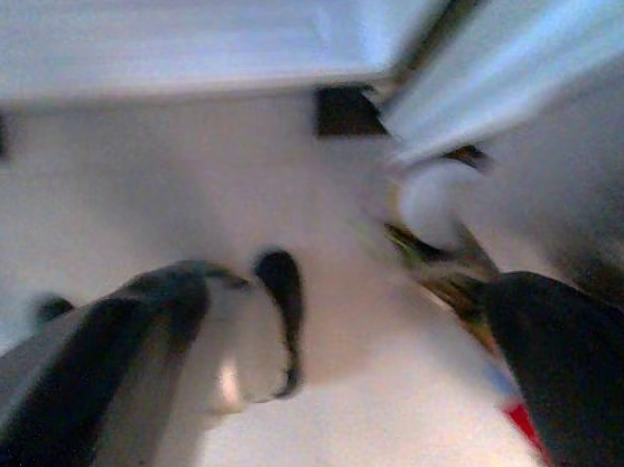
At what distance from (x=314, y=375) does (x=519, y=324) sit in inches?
21.01

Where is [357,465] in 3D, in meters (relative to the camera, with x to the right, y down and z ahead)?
(0.061, 0.305, 0.594)

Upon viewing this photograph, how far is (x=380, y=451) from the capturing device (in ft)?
1.941

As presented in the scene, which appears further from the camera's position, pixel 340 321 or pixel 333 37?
pixel 340 321

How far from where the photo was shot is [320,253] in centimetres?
57.9

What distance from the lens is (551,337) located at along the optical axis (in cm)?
7.8

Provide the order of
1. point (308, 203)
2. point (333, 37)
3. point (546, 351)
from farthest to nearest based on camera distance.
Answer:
point (308, 203) > point (333, 37) > point (546, 351)

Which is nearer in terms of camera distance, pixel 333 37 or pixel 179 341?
pixel 179 341

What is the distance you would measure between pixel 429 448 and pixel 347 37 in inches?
19.88

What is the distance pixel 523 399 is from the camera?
0.091 meters

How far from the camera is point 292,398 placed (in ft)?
1.951

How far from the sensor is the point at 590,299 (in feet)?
0.262

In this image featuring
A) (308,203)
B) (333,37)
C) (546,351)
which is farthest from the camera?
(308,203)

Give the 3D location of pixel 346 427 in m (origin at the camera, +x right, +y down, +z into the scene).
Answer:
(0.046, 0.254, 0.592)

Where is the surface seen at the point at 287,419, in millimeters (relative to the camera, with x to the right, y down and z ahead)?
(-32, 243, 593)

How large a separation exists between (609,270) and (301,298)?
1.678 feet

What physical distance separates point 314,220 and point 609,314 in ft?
1.646

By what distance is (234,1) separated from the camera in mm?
429

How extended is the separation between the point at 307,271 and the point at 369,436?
231 millimetres

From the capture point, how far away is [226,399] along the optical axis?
0.887ft

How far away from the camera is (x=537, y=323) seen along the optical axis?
82 millimetres

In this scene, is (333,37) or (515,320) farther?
(333,37)

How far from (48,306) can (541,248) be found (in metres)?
0.638
